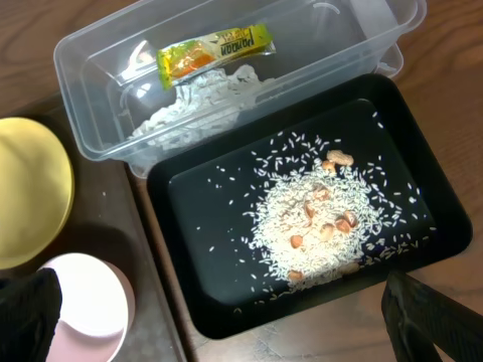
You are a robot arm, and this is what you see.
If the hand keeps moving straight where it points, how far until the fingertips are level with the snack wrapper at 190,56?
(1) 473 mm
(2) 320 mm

2

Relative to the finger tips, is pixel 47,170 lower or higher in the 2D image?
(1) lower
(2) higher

2

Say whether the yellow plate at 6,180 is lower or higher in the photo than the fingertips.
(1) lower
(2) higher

2

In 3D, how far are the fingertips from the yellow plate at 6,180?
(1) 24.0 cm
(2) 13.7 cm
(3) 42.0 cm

3

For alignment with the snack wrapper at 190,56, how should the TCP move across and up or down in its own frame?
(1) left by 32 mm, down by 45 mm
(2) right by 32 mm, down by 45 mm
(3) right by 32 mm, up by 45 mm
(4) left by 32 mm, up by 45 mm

4

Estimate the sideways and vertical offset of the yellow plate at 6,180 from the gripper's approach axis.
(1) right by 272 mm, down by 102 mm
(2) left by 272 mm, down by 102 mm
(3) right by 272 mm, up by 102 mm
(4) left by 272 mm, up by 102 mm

2

